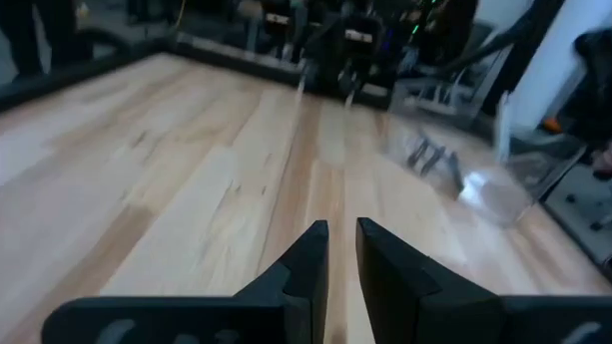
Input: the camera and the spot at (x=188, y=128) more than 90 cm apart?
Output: no
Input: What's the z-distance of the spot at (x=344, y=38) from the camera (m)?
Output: approximately 0.496 m
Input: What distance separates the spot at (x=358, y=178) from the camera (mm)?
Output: approximately 440 mm
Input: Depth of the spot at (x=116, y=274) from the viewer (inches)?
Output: approximately 9.2 in
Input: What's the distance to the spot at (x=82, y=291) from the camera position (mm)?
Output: approximately 217 mm
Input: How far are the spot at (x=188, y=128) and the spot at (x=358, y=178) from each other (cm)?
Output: approximately 24.4 cm
